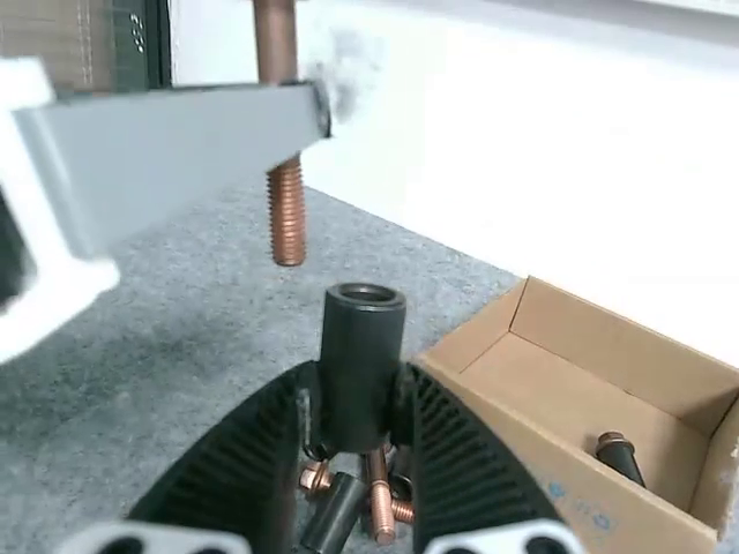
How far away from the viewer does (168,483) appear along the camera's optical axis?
0.079m

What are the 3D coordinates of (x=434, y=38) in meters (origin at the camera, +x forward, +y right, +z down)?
(0.483, 0.048, -0.221)

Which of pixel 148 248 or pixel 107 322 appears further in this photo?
pixel 148 248

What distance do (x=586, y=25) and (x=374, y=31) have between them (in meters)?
0.205

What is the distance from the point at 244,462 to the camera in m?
0.087

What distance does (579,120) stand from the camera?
432 millimetres

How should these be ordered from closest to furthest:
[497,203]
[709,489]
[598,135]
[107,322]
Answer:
[709,489], [107,322], [598,135], [497,203]

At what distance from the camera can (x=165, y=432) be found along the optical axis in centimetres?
27.3

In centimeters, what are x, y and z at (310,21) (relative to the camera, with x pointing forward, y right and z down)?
(55.9, -7.8, -27.4)

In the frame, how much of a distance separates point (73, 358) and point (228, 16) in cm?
49.0

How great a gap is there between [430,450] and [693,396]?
1.028 feet

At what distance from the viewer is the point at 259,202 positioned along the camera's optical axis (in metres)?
0.562

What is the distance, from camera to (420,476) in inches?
3.46

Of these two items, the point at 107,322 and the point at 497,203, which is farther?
the point at 497,203

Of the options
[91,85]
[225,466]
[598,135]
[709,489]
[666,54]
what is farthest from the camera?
[91,85]

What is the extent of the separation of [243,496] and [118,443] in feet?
0.714

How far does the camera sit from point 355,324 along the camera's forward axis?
103mm

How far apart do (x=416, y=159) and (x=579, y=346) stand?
10.10 inches

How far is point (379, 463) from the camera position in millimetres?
255

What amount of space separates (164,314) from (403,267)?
0.211m

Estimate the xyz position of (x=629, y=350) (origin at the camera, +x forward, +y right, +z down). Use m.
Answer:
(0.354, 0.167, 0.049)

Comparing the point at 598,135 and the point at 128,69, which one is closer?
the point at 598,135

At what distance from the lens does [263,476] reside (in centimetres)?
8.6
